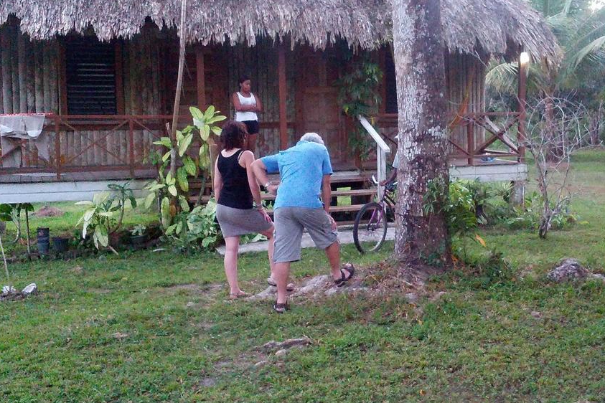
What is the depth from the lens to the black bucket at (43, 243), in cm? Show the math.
Edges: (42, 227), (43, 256)
Physical size parallel to the image plane: about 34.6 cm
Size in the image = sqrt((43 - 42)^2 + (256 - 227)^2) = 29 px
Focal length: about 780 px
Depth = focal length * physical size / size in the image = 780 * 34.6 / 29 = 930.6 cm
